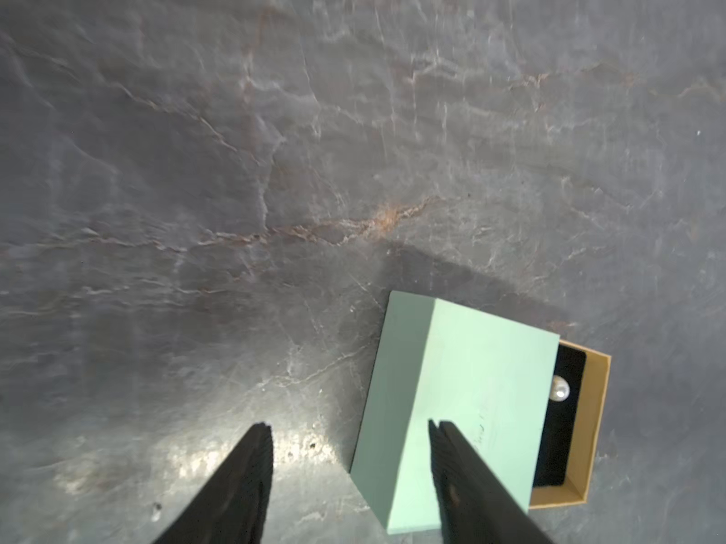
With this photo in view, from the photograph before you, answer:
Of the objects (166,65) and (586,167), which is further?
(586,167)

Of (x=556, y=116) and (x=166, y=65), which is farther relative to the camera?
(x=556, y=116)

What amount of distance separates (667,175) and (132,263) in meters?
0.434

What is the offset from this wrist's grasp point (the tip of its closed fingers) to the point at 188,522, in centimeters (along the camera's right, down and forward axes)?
(-2.8, -0.3, -3.7)

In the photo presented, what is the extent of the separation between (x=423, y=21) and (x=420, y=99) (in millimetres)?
39

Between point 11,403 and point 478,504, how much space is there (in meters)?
0.143

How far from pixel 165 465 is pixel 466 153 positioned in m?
0.207

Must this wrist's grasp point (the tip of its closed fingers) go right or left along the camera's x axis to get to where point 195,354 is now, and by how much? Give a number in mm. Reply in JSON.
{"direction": "left", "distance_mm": 62}

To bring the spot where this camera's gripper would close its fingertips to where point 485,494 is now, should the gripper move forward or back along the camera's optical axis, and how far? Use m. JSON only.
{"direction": "back", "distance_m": 0.028}

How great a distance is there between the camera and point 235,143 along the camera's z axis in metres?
0.124

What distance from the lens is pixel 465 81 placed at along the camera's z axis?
0.182m

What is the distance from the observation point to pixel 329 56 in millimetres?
142

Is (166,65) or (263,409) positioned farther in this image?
(263,409)

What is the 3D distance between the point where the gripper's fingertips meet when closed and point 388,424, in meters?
0.049

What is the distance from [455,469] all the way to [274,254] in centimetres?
9.9

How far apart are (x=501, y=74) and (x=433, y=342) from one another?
16.7 centimetres

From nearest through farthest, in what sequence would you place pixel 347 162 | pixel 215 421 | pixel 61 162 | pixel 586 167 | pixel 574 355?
pixel 61 162, pixel 215 421, pixel 347 162, pixel 574 355, pixel 586 167

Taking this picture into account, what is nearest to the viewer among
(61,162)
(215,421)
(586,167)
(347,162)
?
(61,162)

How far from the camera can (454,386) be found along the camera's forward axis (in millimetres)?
139

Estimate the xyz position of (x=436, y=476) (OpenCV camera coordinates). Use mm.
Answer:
(22, 58, 94)

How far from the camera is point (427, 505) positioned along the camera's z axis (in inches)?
5.27

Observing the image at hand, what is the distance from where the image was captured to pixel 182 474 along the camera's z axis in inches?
4.72

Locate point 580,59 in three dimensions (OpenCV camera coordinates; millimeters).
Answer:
(160, -148, 235)

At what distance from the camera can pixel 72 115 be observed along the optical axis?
0.099m

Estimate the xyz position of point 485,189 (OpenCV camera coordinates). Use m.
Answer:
(0.075, -0.048, 0.193)

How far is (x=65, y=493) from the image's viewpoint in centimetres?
10.2

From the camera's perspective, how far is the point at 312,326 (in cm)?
14.3
